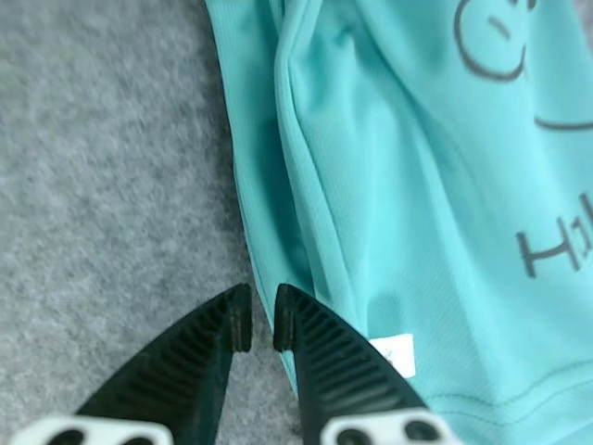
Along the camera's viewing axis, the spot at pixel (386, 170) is 14 cm out.
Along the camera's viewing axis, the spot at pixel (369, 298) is 14 cm out.
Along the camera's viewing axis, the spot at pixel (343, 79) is 14 cm out.
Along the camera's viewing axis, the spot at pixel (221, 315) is 11 cm out.
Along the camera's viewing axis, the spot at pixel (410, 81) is 14 cm out.
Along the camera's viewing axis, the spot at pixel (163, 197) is 15 cm out.
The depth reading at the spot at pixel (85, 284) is 15 cm.
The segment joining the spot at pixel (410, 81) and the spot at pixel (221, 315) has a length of 10 cm.
